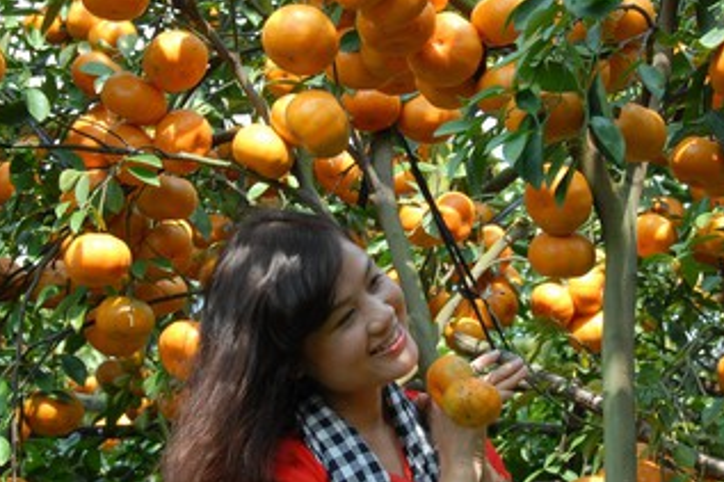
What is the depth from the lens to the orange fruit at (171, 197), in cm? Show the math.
Edge pixels: (136, 199), (198, 199)
Real span across the line of sight ~ 11.5 cm
Apparent span = 198 - 136 = 62 px
Focal length ~ 1560 px
Distance from the camera = focal length * real span / apparent span = 1560 * 11.5 / 62 = 289.4 cm
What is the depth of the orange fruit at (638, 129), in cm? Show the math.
Edge pixels: (637, 103), (637, 163)
Real span across the line of sight ~ 7.4 cm
Apparent span = 163 - 103 = 60 px
Distance from the camera = focal length * real span / apparent span = 1560 * 7.4 / 60 = 192.4 cm
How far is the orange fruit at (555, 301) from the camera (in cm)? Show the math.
Edge pixels: (529, 304), (574, 304)
Real span across the line of sight ~ 9.6 cm
Apparent span = 574 - 529 = 45 px
Distance from the camera = focal length * real span / apparent span = 1560 * 9.6 / 45 = 332.8 cm
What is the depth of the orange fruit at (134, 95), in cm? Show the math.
Edge pixels: (105, 81), (162, 118)
Real span across the line of sight ~ 11.9 cm
Apparent span = sqrt((162 - 105)**2 + (118 - 81)**2) = 68 px
Distance from the camera = focal length * real span / apparent span = 1560 * 11.9 / 68 = 273.0 cm
